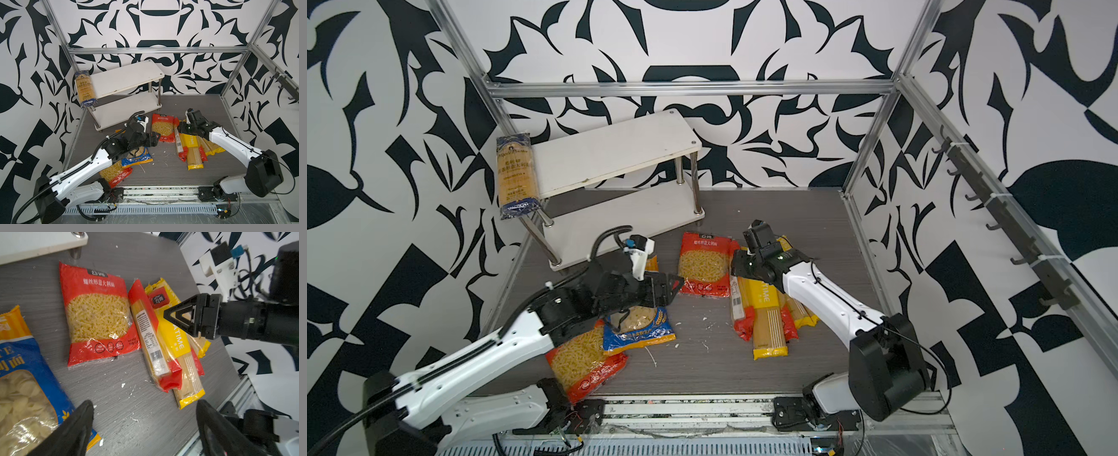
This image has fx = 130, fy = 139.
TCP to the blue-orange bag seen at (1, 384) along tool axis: 2.6 inches
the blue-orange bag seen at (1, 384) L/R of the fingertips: Left
